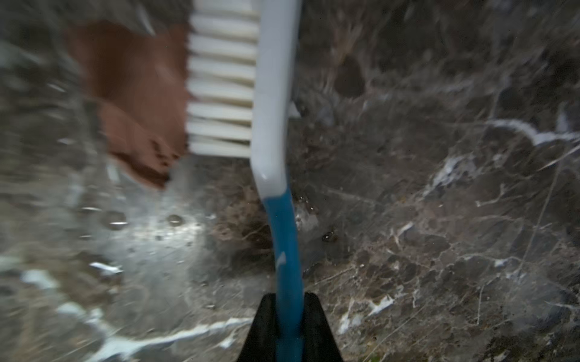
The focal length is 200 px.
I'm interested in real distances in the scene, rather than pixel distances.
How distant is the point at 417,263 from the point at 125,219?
170 mm

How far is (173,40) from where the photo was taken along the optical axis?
7.9cm

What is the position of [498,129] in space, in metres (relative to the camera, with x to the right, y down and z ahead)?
(0.122, -0.031, 0.117)

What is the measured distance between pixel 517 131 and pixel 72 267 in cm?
24.7

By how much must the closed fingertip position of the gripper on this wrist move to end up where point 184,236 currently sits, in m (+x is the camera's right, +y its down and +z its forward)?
(-0.052, -0.027, 0.006)

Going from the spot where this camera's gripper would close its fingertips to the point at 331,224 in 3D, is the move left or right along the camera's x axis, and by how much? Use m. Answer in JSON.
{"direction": "right", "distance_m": 0.025}

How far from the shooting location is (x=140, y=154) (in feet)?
0.29

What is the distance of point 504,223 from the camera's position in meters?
0.14

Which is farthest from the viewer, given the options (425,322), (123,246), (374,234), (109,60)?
(425,322)

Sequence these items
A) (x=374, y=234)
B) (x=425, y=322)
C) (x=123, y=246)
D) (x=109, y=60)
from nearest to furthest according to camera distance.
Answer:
(x=109, y=60), (x=123, y=246), (x=374, y=234), (x=425, y=322)

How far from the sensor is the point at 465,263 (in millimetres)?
144

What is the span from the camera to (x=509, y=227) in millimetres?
142

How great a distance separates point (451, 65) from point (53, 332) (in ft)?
0.77

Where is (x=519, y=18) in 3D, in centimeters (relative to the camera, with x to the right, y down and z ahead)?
(11.5, -7.8, 10.1)

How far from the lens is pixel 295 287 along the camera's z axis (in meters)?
0.08

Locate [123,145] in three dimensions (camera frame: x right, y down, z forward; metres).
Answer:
(-0.069, -0.016, 0.085)

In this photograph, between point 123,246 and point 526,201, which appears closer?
point 123,246

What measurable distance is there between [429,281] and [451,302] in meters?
0.03

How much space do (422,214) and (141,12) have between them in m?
0.16

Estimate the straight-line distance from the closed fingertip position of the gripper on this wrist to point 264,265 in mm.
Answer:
25

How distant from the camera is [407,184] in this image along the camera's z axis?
0.381ft

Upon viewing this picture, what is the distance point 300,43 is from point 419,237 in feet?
0.41

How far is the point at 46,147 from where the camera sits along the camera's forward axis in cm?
8.1

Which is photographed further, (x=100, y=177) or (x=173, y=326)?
(x=173, y=326)

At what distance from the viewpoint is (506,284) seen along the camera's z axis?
159mm

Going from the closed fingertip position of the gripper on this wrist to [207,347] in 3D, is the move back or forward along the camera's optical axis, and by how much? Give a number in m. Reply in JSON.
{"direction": "forward", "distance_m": 0.027}

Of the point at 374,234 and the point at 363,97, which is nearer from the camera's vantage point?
the point at 363,97
